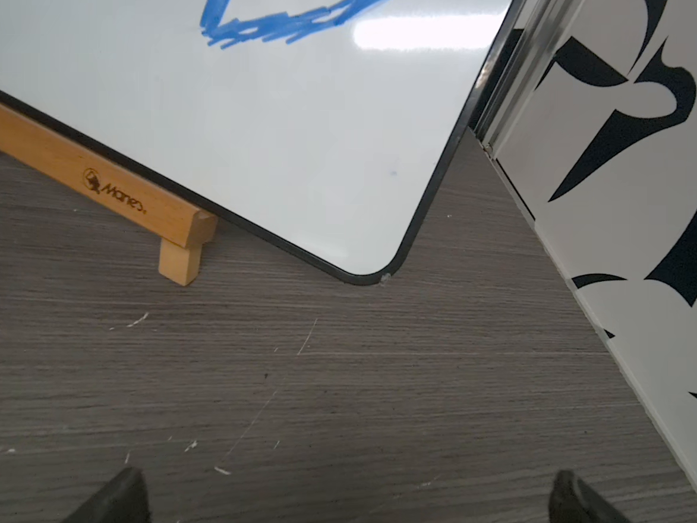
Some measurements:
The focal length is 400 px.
whether pixel column 264, row 176 is farther from the viewer than pixel column 539, row 263
(Y/N)
N.
Say how far pixel column 428, row 314 is from pixel column 79, row 91. In inches, please.
9.2
Which is nearer to us in this shot, pixel column 646, row 220 or pixel column 117, row 497?
pixel column 117, row 497
Estimate the distance between the camera and pixel column 79, row 91. In inches, please.
8.4
What is the distance between the camera and pixel column 507, row 173 in inches?
20.2
Estimate how far from the lens pixel column 428, row 314 is. In inches, please.
10.8
how far apart pixel column 539, row 263 and pixel column 646, row 220
In inches, please.
4.1
